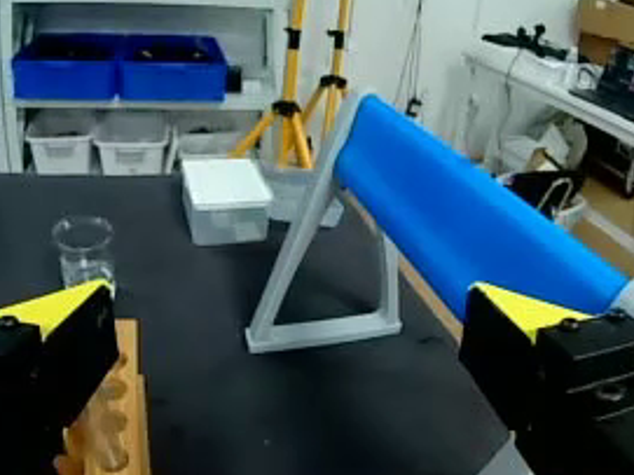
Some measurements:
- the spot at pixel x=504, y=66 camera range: 6.9 ft
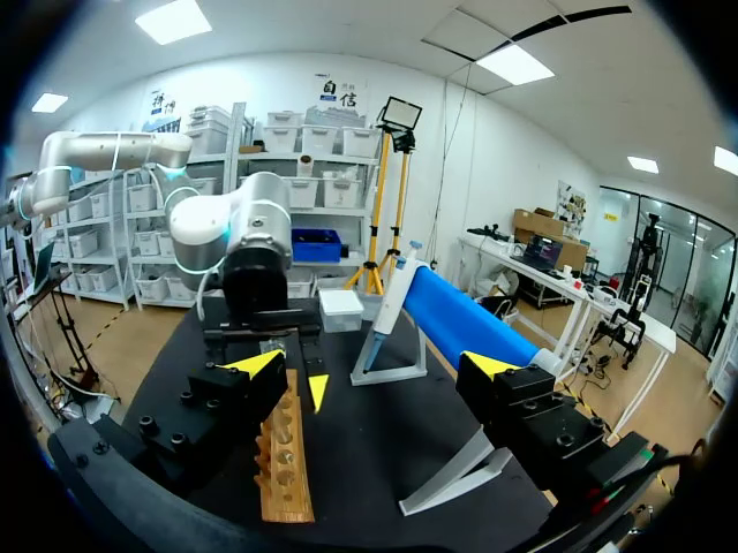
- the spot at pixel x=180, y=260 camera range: 1.0 ft
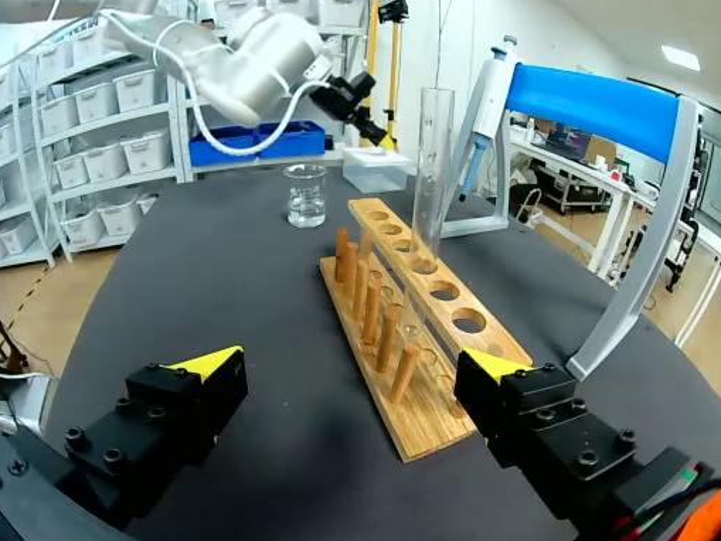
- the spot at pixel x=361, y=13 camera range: 4.4 ft
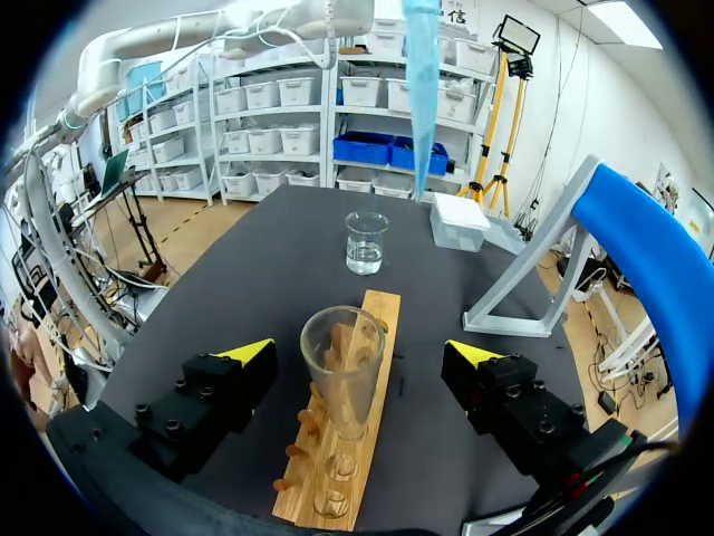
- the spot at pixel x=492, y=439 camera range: 0.6 ft
